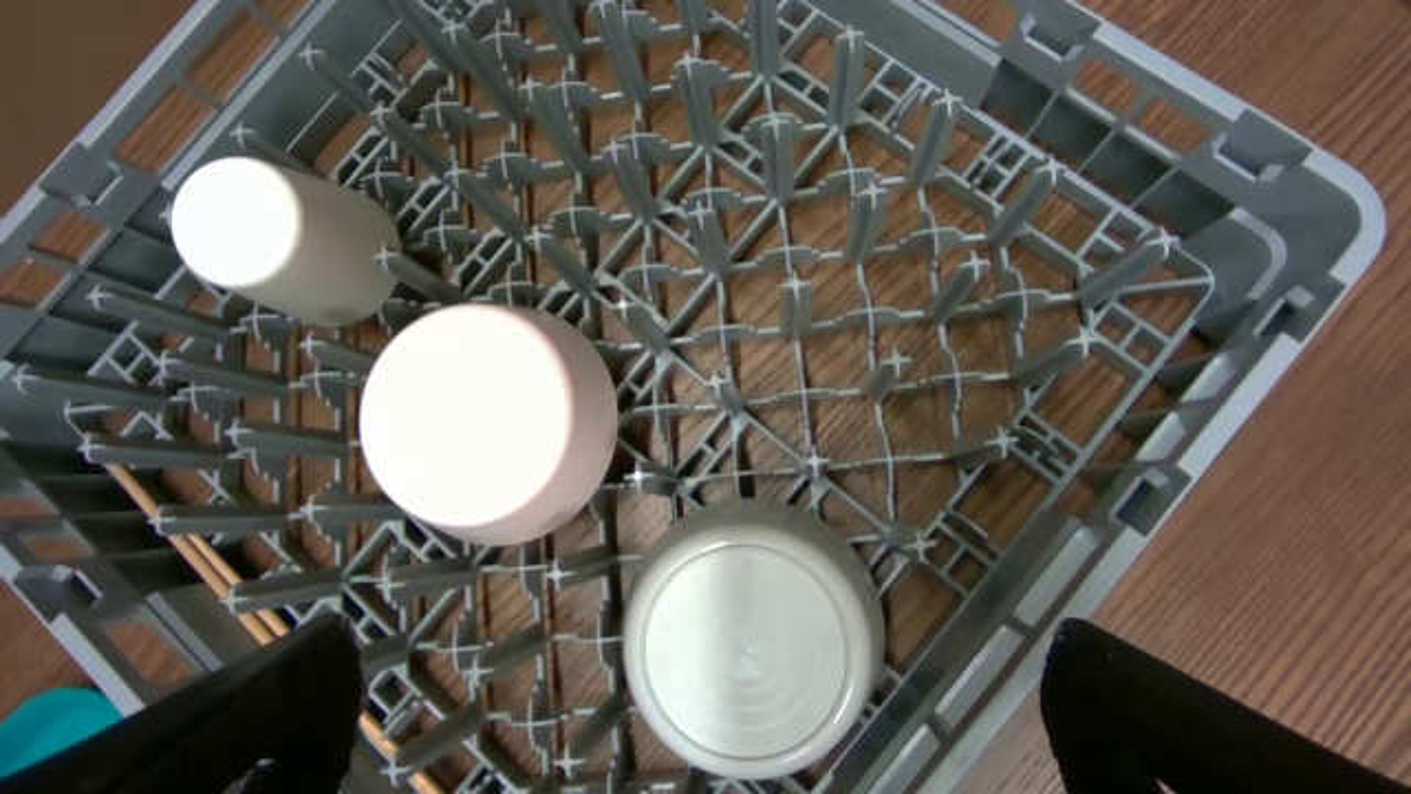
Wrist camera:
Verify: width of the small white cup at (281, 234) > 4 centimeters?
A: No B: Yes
B
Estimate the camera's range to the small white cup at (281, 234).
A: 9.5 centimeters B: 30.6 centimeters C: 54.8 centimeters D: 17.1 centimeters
B
